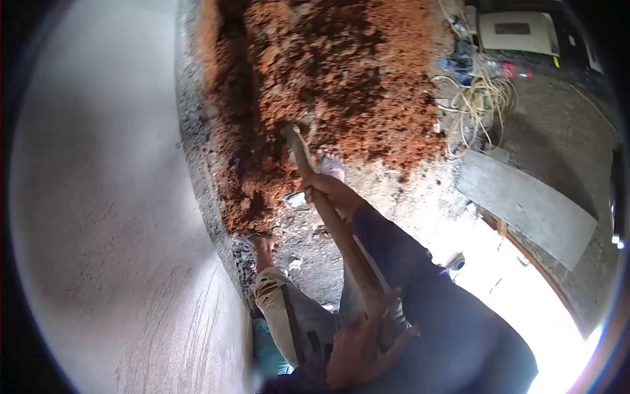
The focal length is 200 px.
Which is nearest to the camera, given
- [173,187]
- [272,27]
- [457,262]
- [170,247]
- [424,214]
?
[170,247]

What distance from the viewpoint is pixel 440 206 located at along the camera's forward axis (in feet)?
4.04

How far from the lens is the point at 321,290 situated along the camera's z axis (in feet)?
4.66

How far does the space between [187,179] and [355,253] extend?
704mm

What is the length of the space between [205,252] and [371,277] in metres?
0.78

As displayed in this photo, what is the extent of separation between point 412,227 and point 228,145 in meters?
1.27

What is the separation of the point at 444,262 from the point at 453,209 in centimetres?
67.0

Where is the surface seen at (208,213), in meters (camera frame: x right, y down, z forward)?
(-0.545, 0.089, 0.897)

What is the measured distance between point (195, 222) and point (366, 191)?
0.84 m

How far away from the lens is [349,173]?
98.8cm

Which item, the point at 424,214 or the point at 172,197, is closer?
the point at 172,197

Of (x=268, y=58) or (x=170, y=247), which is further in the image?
(x=268, y=58)

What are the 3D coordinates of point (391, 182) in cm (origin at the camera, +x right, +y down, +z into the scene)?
(41.1, -7.0, 108.3)

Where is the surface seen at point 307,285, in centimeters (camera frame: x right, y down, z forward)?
(-8.1, 65.6, 137.6)

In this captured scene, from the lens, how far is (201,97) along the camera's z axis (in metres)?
0.77

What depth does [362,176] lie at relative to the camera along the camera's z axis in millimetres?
1016

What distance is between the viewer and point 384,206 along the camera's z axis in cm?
113.3

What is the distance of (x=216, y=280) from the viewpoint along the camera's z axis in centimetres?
82.6

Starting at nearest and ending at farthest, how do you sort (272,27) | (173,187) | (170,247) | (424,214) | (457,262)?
1. (170,247)
2. (173,187)
3. (272,27)
4. (424,214)
5. (457,262)

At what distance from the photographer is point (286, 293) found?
0.59m

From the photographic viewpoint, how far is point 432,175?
1.11 meters

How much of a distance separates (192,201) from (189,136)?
11.47 inches

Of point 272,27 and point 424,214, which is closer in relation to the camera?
point 272,27
